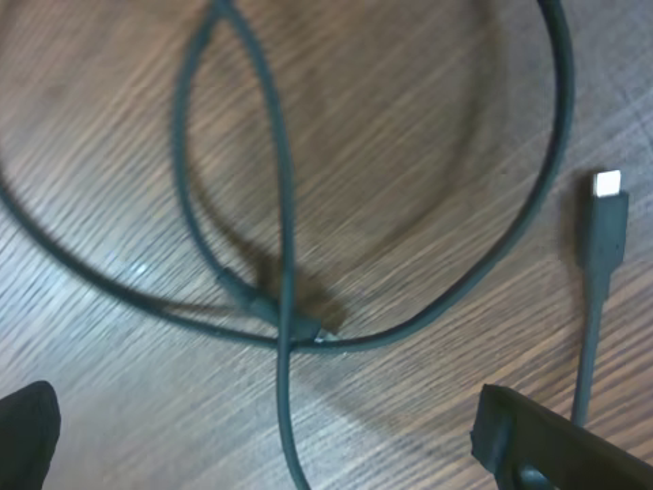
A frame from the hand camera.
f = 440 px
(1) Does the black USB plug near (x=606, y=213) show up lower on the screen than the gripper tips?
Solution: No.
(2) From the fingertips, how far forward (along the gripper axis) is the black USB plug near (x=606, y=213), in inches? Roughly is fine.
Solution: 2 inches.
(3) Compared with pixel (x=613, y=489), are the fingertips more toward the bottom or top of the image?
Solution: The fingertips are closer to the top edge than pixel (x=613, y=489).
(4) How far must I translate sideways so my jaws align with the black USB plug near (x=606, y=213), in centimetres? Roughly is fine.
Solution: For the black USB plug near (x=606, y=213): 10 centimetres to the right.
